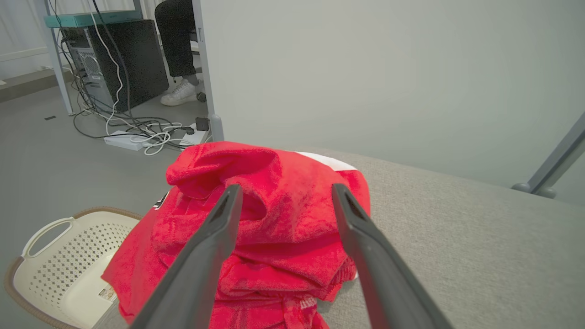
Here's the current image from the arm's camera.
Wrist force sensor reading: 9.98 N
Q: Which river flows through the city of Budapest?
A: The Danube
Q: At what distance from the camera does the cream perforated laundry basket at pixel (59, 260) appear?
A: 50.2 cm.
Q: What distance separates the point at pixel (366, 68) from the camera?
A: 55.7 cm.
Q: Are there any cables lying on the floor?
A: Yes, there are tangled cables on the floor.
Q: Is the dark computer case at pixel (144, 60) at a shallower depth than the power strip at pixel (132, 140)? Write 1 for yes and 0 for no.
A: 0
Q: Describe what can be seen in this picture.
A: Two dark gripper fingers reach toward a pile of red fabric on a grey surface, with a basket beside it and a computer and cables in the background.
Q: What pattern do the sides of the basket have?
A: Rows of small holes
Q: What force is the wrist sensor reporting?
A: 9.98 N
